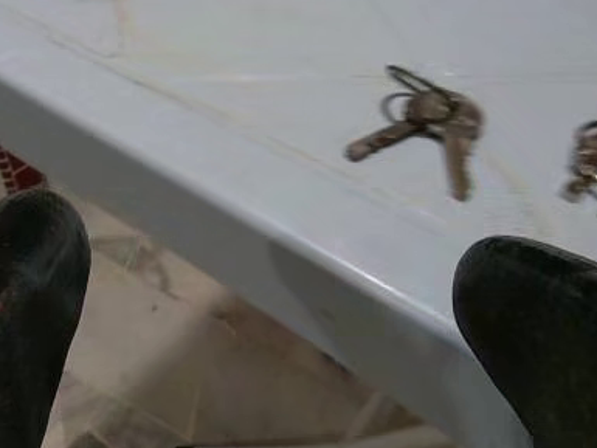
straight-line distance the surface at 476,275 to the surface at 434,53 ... 16.9 centimeters
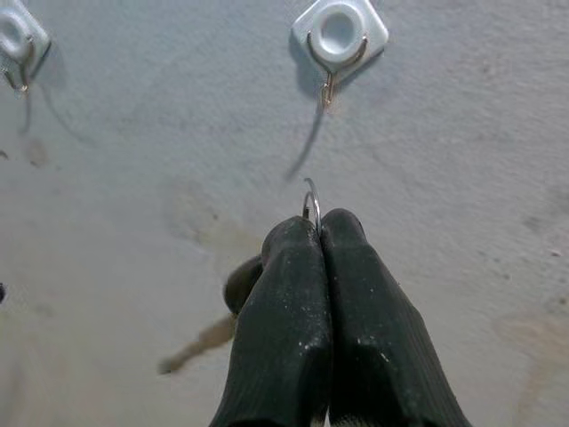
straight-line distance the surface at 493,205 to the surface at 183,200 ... 20.2 centimeters
